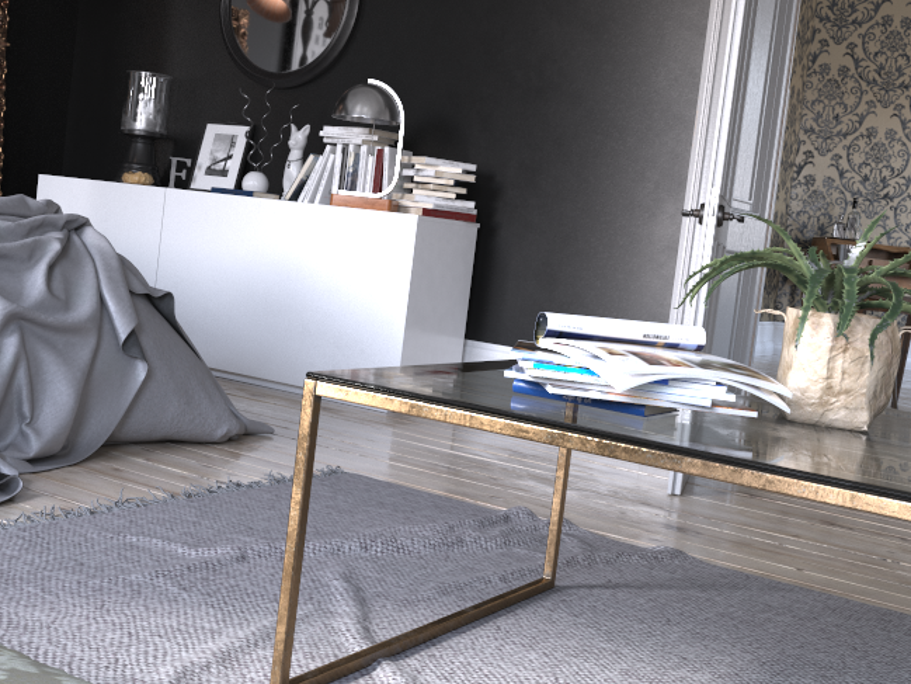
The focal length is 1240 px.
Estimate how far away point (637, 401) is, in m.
2.036
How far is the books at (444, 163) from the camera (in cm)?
578.3
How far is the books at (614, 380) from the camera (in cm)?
206.4
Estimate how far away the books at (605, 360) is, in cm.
206.9
